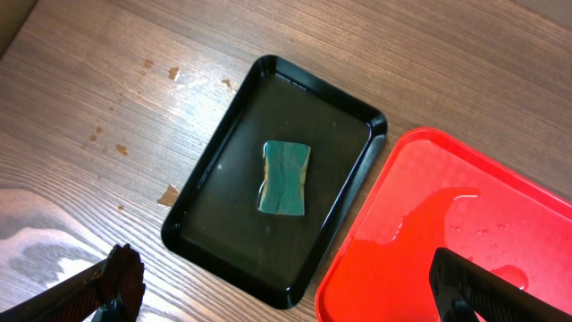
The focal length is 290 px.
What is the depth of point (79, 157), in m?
0.385
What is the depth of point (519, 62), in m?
0.409
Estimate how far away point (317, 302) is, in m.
0.370
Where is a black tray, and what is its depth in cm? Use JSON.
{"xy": [259, 249], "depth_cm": 38.0}
